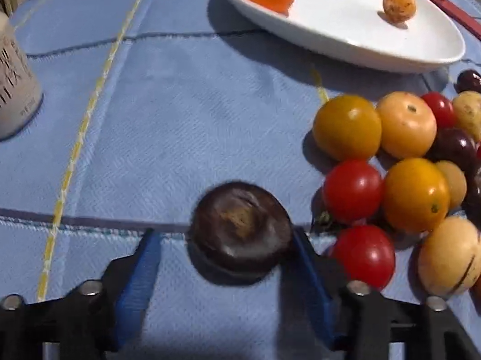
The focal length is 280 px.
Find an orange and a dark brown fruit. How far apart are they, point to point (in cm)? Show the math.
Orange: pixel (415, 203), depth ≈ 10.0 cm
Dark brown fruit: pixel (241, 231), depth ≈ 10.6 cm
Gap in the image plane ≈ 7.7 cm
Depth gap = 10.6 - 10.0 = 0.6 cm
Distance = sqrt(gap in the image plane^2 + depth gap^2) = sqrt(7.7^2 + 0.6^2) = 7.7 cm
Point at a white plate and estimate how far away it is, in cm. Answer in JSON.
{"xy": [334, 18], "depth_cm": 22.3}
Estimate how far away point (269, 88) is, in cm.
17.7
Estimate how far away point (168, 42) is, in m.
0.21
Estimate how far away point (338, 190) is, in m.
0.12
